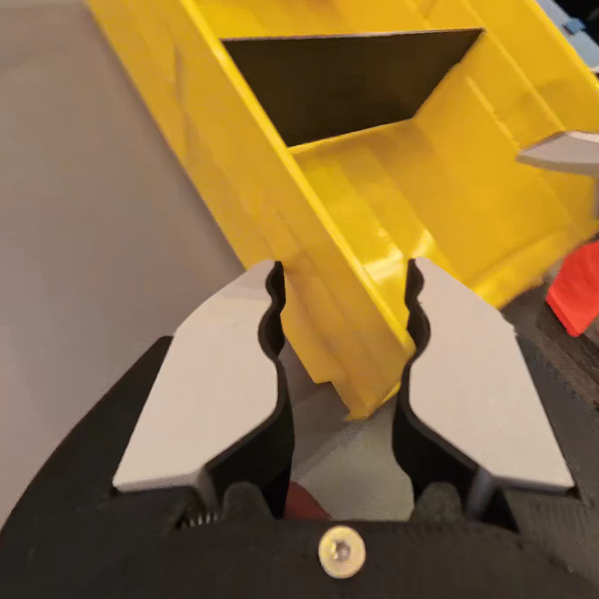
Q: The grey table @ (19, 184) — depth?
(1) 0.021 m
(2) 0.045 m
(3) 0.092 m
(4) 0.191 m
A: (4)
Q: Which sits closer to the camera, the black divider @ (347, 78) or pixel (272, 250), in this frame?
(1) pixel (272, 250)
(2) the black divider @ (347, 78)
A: (1)
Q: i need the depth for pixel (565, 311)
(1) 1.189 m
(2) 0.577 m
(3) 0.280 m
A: (1)
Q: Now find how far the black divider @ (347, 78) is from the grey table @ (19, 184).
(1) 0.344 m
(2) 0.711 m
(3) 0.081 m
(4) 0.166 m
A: (4)
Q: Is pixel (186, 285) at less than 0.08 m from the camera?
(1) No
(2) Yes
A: (1)
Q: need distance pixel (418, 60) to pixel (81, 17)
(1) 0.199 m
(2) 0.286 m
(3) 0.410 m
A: (1)
